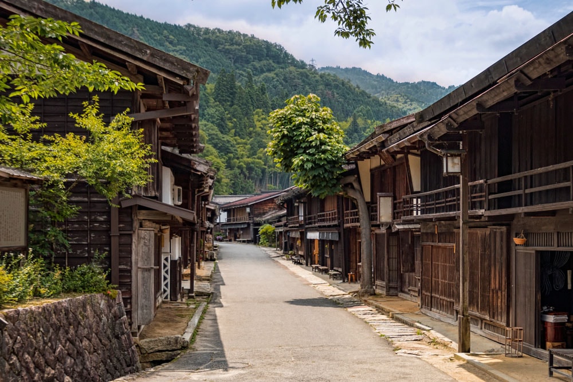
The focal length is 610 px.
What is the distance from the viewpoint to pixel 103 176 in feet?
43.7

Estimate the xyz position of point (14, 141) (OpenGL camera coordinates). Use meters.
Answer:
(-5.77, 1.04, -12.88)

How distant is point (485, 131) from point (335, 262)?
80.8 feet

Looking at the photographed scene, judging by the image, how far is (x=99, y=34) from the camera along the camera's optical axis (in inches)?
571

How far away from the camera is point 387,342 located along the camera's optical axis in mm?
15977

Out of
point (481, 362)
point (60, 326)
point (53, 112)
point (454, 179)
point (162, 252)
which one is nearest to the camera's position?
point (60, 326)

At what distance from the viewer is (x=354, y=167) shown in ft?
98.0

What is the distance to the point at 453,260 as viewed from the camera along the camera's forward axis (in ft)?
60.6

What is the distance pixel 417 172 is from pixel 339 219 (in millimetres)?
13763

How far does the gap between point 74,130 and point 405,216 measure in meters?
12.1

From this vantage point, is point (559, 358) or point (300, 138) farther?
point (300, 138)

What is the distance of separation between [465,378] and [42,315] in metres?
7.65

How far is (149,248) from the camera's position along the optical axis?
1574 centimetres

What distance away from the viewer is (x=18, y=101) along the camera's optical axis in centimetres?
1495

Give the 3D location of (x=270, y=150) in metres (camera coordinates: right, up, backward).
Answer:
(-0.75, 1.86, -27.80)

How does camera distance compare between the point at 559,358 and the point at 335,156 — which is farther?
the point at 335,156

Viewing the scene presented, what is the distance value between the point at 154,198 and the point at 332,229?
2111cm

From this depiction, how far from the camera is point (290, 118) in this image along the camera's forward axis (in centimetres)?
2727

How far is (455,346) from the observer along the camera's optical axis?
1477 centimetres

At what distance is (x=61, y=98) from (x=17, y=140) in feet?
8.64

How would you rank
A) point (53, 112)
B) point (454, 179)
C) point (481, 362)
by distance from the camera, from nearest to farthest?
point (481, 362)
point (53, 112)
point (454, 179)

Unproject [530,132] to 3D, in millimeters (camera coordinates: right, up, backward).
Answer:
(5381, 1290, -13430)

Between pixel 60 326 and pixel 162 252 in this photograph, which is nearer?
pixel 60 326
